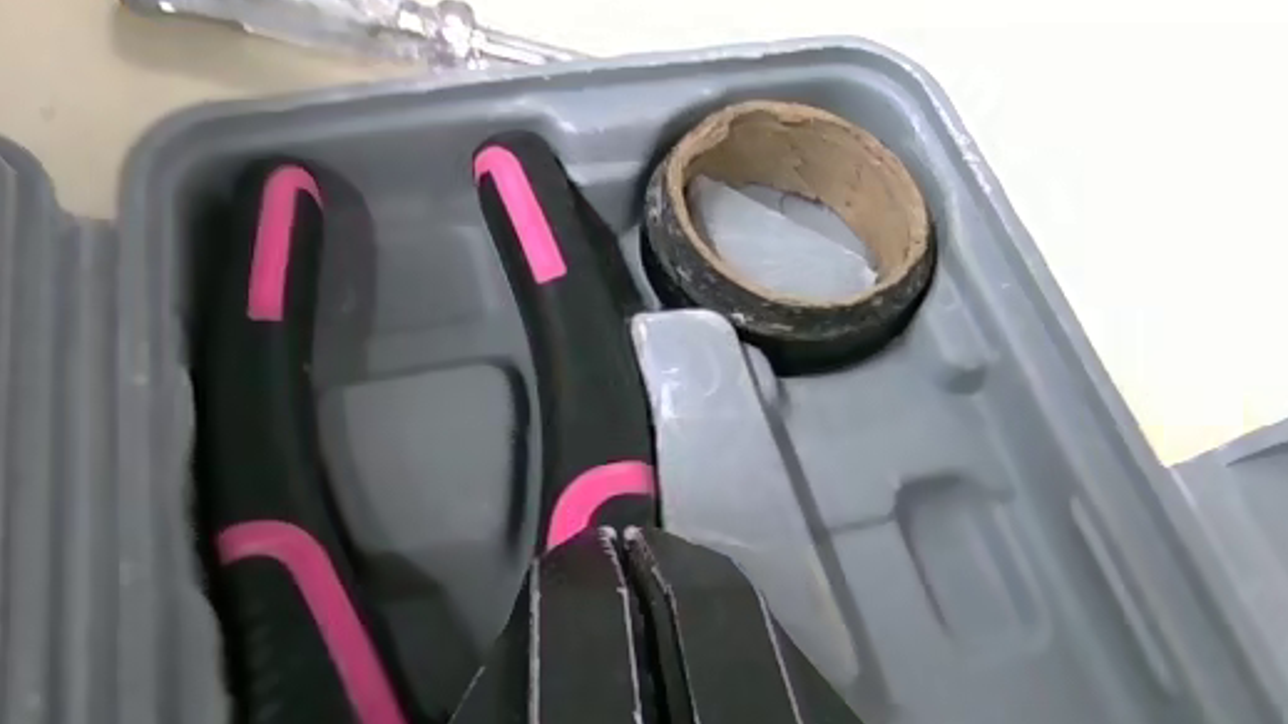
Would the tape roll go between two walls 79mm apart?
a. Yes
b. No
Answer:
a
